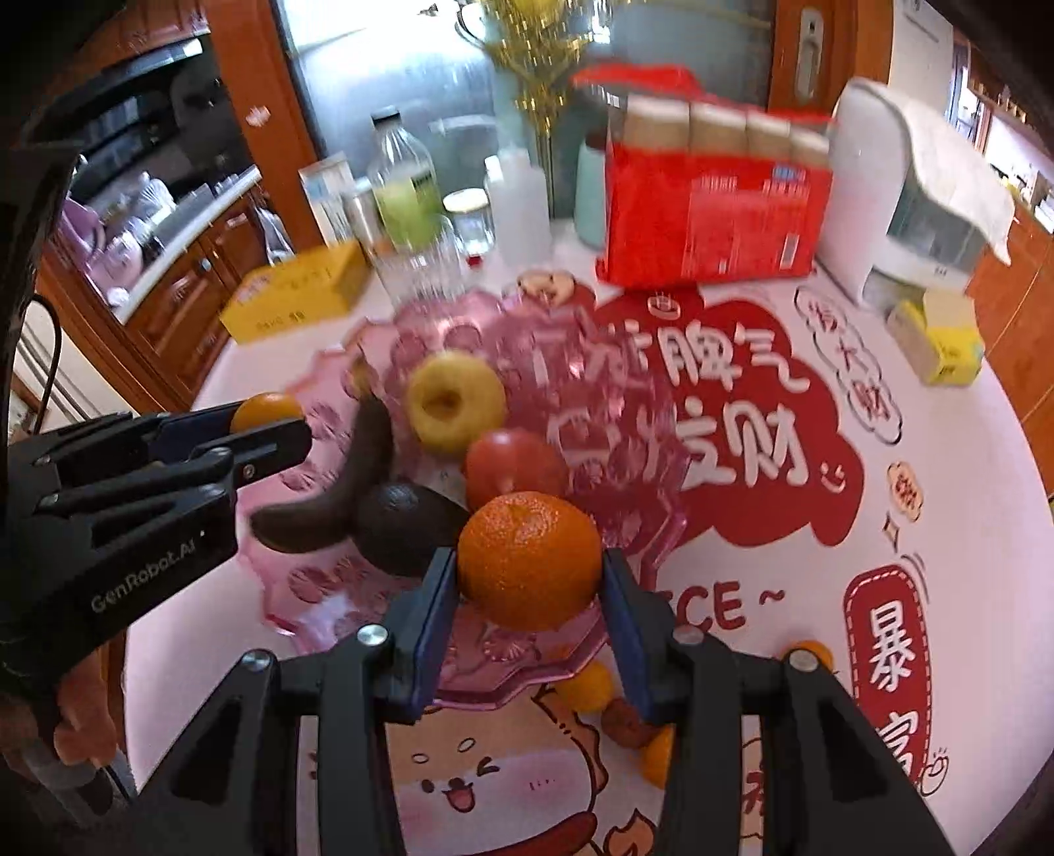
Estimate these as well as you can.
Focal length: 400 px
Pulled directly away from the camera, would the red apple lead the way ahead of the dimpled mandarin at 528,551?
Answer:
Yes.
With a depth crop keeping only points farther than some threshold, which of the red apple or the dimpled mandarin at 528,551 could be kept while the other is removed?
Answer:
The red apple.
